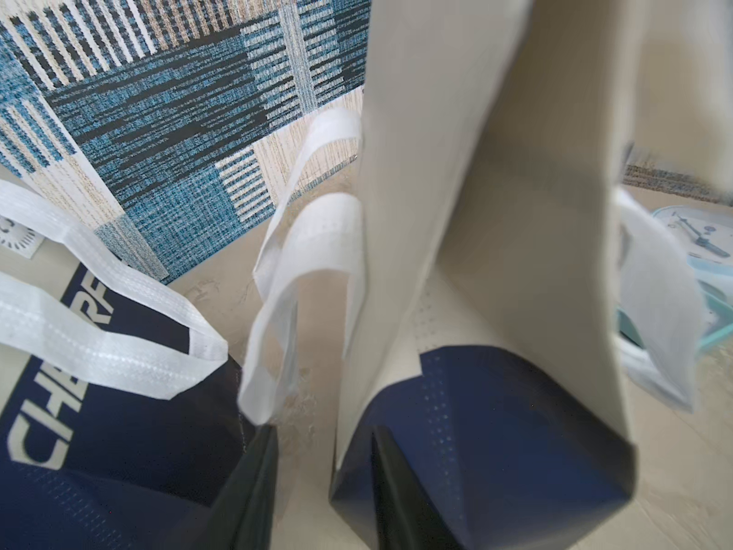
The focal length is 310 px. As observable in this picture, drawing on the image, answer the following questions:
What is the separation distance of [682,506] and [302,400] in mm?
267

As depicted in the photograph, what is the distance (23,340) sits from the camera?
8.5 centimetres

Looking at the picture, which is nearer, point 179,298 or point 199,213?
point 179,298

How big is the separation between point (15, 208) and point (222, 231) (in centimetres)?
40.3

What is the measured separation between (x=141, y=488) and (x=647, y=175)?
2.192ft

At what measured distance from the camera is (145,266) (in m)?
0.428

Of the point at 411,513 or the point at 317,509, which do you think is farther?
the point at 317,509

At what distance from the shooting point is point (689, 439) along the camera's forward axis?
0.248m

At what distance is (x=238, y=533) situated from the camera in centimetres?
6.0

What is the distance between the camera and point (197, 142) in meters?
0.415

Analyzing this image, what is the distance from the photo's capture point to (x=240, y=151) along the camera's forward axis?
467 mm

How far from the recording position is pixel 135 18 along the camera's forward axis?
0.315 metres

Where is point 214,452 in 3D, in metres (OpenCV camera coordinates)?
(-0.091, 0.099, 0.174)

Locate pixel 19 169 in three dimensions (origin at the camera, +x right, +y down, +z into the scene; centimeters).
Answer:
(-38.7, -11.0, 29.2)

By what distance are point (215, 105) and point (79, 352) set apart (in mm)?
422

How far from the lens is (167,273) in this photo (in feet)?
1.492

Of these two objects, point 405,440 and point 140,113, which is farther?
point 140,113
